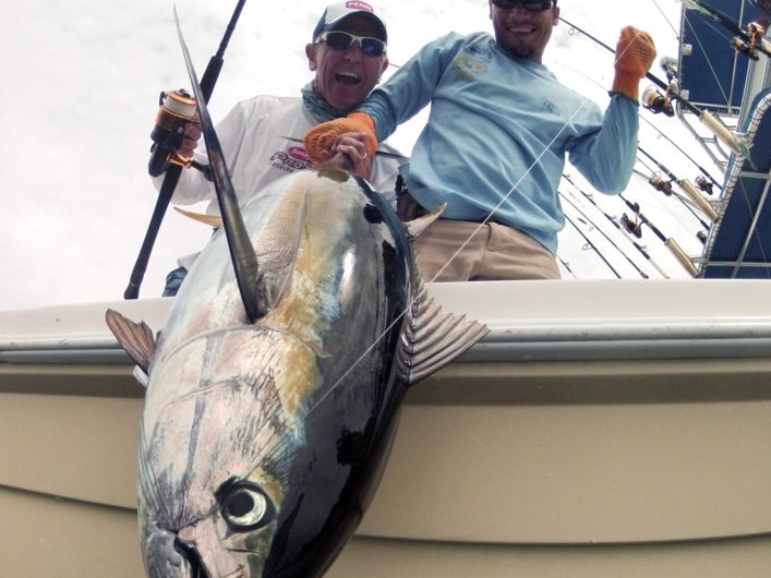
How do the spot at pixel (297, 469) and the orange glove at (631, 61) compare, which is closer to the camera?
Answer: the spot at pixel (297, 469)
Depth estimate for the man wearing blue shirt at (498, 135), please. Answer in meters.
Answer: 2.1 meters
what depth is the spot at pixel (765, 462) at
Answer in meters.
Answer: 1.5 meters
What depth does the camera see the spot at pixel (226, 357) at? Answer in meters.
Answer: 1.3 meters
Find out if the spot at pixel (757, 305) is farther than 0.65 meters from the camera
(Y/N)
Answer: Y
